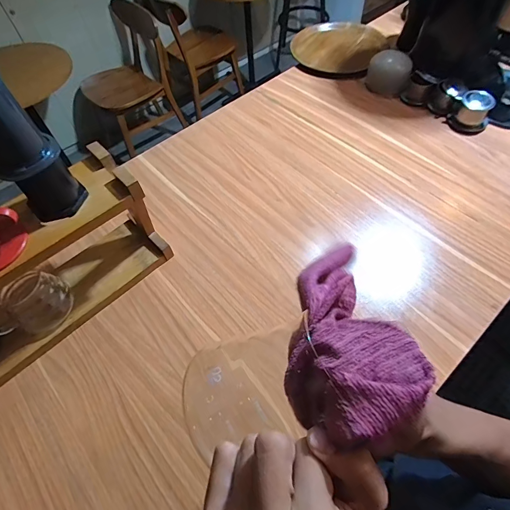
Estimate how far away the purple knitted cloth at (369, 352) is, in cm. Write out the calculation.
Opposite edges: (303, 270), (405, 422)
Physical span ≈ 12.8 cm
Apparent span = sqrt((405 - 303)^2 + (422 - 270)^2) = 183 px
Focal length ≈ 340 px
Depth = focal length * physical span / apparent span = 340 * 12.8 / 183 = 23.8 cm
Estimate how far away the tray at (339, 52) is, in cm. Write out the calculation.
Opposite edges: (289, 46), (390, 46)
Physical span ≈ 31.0 cm
Apparent span = 390 - 289 = 101 px
Depth = focal length * physical span / apparent span = 340 * 31.0 / 101 = 104.4 cm
